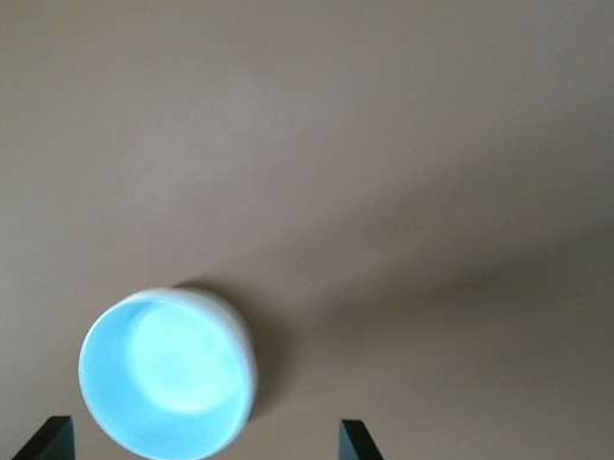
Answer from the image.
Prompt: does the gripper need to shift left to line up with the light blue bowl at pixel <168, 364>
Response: Yes.

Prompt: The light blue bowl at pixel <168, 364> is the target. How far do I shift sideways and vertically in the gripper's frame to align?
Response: 0.041 m to the left, 0.036 m down.

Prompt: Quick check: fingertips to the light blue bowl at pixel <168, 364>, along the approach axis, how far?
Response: 0.174 m.

